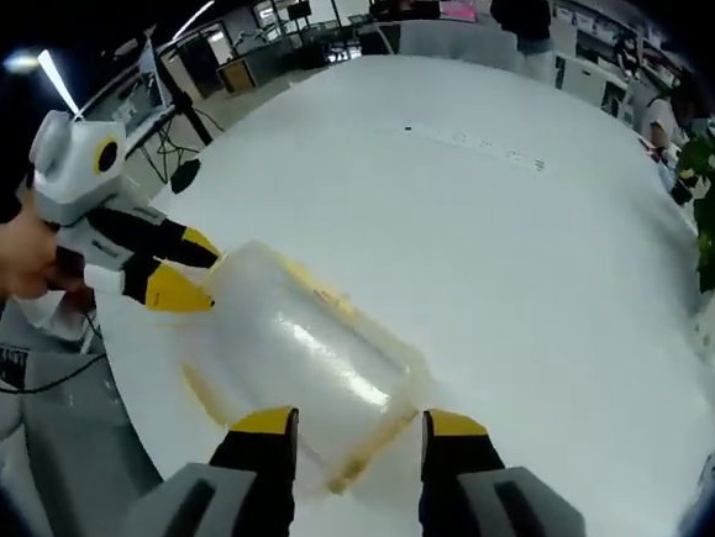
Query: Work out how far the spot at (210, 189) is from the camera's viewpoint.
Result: 40.0 centimeters.
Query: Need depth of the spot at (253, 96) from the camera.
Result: 305.9 centimeters.
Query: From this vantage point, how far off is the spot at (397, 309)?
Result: 21.9 centimeters.
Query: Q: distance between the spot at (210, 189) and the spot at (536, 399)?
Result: 53.7 centimeters.
